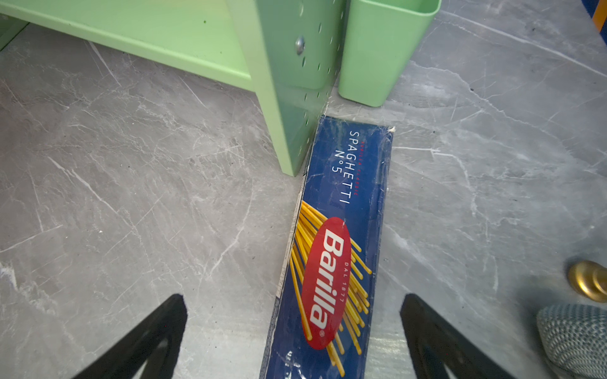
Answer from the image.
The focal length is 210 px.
To line the gripper up with the Barilla box at (355, 183), it should move 5 centimetres to the right and 1 centimetre up.
The fingertips would come level with the Barilla box at (355, 183) after a forward move of 10 centimetres.
